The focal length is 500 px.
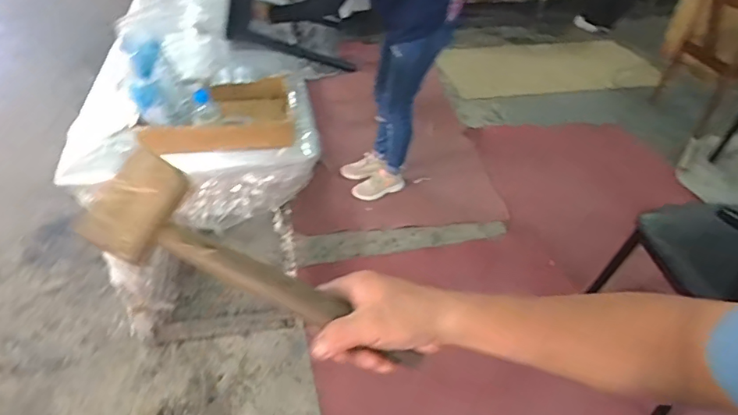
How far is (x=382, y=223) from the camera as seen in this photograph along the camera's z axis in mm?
2167

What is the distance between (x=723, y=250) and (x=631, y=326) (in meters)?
1.20

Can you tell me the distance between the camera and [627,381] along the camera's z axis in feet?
1.33

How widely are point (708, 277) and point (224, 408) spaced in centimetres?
141.1

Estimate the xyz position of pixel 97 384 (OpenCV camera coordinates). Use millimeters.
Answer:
(-830, 541, 1531)

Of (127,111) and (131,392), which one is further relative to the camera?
(131,392)

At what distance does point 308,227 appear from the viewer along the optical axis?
6.988ft

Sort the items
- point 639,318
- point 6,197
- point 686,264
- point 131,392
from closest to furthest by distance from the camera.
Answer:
point 639,318
point 686,264
point 131,392
point 6,197

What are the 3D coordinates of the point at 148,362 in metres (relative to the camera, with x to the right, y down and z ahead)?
(-0.701, 0.492, 1.590)

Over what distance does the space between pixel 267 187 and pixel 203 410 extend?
738 millimetres

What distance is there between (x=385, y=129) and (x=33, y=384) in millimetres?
1536

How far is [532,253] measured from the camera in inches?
79.49

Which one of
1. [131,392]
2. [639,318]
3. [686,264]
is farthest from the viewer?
[131,392]

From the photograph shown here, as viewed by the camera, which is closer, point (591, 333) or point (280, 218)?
point (591, 333)

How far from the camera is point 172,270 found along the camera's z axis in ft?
6.11

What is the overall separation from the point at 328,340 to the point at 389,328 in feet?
0.17

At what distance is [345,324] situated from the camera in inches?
16.39

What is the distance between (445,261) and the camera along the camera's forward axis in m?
2.01

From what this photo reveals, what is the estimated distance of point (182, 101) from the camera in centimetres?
115.8

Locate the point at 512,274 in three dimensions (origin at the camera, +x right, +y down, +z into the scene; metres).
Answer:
(0.577, 0.268, 2.006)

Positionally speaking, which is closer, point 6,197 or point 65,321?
point 65,321

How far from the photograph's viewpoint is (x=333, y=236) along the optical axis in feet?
6.69

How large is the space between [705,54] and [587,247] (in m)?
1.16
